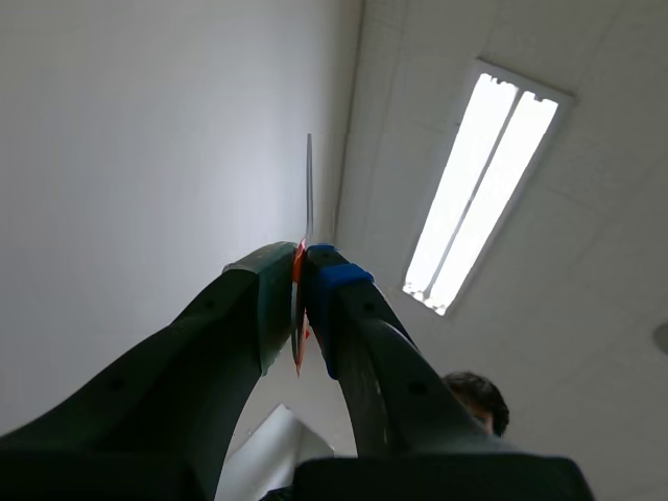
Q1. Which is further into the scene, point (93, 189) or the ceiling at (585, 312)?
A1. ceiling at (585, 312)

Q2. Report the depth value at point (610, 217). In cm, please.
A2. 125.8

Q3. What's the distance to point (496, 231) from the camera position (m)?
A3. 1.534

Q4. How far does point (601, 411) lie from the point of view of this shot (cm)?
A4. 174.6

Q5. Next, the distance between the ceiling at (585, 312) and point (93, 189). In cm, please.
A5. 163.4

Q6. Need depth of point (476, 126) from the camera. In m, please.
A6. 1.358

